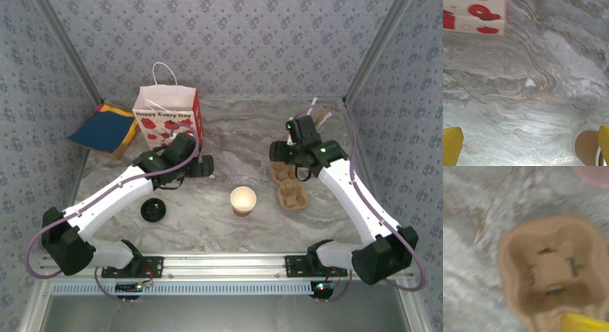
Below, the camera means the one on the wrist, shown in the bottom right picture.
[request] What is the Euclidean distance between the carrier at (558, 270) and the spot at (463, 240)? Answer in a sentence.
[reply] From the carrier at (558, 270) to the spot at (463, 240) it is 12.0 centimetres.
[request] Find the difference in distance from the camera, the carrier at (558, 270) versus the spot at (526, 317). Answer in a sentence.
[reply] Seen from the camera, the carrier at (558, 270) lies further off than the spot at (526, 317) by about 4.4 centimetres.
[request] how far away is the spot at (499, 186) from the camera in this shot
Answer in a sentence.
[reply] Along the camera's viewing axis, the spot at (499, 186) is 31.6 centimetres out.
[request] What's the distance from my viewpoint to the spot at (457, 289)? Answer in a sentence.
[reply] The photo places the spot at (457, 289) at a depth of 30.4 centimetres.
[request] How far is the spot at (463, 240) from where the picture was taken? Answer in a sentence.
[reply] Along the camera's viewing axis, the spot at (463, 240) is 30.9 centimetres out.
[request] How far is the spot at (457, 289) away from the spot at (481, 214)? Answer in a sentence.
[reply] The spot at (481, 214) lies at a distance from the spot at (457, 289) of about 9.8 centimetres.
